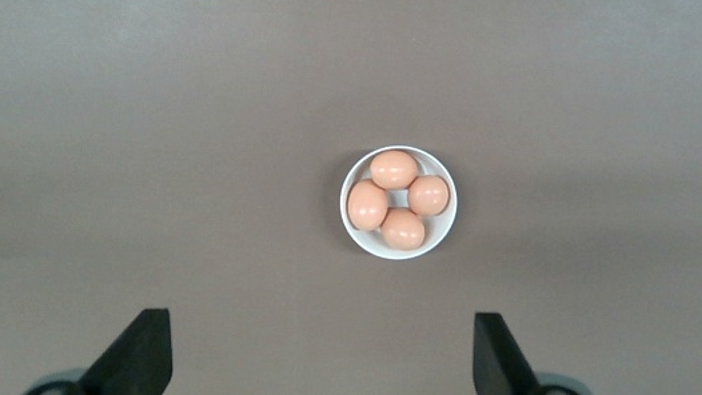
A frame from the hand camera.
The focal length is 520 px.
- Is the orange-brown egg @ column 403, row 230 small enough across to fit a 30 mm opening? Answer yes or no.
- No.
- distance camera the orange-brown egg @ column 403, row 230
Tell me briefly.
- Around 537 mm.
